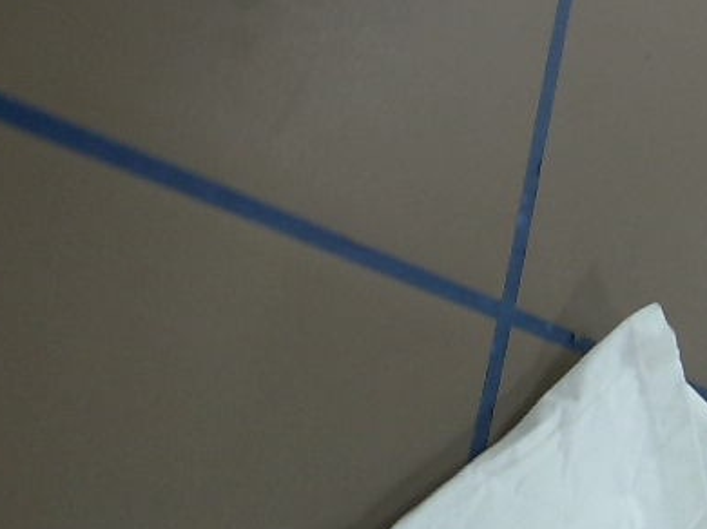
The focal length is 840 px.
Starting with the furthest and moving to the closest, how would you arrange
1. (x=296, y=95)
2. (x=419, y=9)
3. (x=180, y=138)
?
(x=419, y=9) → (x=296, y=95) → (x=180, y=138)

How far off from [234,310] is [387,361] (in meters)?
0.08

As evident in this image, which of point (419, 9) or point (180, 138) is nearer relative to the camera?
point (180, 138)

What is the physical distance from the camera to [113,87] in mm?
313

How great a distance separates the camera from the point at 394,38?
38.8 cm

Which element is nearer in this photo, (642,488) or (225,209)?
(225,209)

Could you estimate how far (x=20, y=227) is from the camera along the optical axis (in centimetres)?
29.3

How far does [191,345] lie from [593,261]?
23.4cm

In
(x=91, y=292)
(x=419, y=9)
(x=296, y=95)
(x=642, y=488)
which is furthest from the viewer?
(x=642, y=488)

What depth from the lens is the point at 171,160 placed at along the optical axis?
32.3 cm

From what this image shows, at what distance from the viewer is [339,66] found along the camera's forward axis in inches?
14.55

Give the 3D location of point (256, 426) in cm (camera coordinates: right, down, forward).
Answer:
(-3.8, 6.4, 33.8)

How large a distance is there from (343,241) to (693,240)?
25.3 cm

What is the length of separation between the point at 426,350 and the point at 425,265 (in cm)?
3.9

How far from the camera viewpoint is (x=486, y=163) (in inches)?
16.33

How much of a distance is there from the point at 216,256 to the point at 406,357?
0.335ft

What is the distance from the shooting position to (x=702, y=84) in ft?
1.72

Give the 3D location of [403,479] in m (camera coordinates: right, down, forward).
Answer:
(0.022, 0.095, 0.377)

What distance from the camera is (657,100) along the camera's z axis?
0.50m

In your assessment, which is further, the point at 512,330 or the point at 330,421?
the point at 512,330

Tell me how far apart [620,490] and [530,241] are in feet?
0.47

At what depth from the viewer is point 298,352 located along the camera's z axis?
13.74 inches

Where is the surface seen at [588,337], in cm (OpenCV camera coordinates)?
(12.5, 3.9, 44.9)
